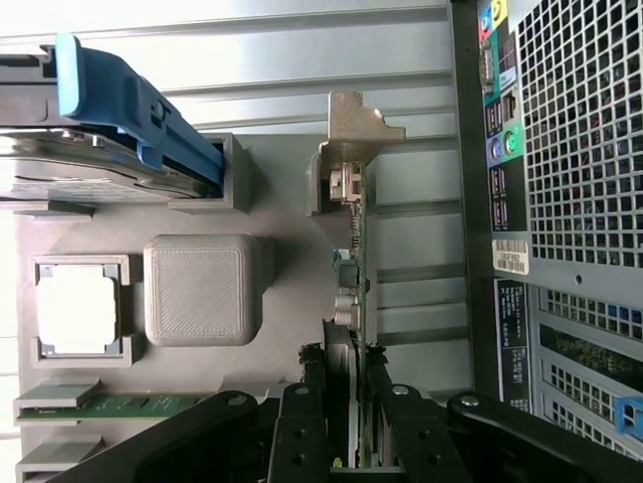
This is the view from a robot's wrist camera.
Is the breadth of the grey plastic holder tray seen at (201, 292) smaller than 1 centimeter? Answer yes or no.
No.

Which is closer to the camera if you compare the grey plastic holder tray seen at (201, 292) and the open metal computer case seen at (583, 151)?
grey plastic holder tray

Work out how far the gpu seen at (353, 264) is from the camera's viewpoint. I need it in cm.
16.2

